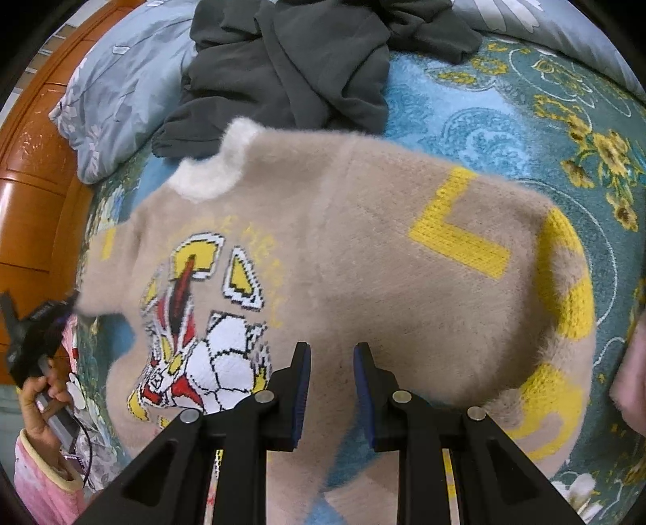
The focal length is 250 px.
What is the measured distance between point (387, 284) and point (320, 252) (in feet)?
0.156

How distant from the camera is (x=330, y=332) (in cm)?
15.1

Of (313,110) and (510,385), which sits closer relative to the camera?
(510,385)

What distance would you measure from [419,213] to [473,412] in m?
0.106

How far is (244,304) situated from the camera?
176 millimetres

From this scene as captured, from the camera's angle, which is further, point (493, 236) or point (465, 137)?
point (465, 137)

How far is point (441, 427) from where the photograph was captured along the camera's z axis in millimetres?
65

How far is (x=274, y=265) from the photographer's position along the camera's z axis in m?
0.172

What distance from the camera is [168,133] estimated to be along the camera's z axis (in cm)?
24.5

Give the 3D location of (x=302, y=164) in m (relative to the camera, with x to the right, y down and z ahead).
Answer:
(-0.018, -0.083, 0.160)

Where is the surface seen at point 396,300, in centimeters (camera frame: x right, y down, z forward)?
(3.9, 1.0, 13.6)

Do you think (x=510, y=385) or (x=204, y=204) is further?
(x=204, y=204)

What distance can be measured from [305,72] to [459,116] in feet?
0.435

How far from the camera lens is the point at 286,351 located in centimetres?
15.5

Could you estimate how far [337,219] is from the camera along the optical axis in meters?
0.153

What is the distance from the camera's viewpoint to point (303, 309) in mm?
160

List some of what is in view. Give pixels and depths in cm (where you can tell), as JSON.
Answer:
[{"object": "blue-green floral bedspread", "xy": [505, 121], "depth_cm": 12.9}, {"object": "dark grey garment", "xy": [303, 61]}, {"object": "fuzzy beige sweater", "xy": [363, 250], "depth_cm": 14.6}]

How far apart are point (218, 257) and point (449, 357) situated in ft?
0.608
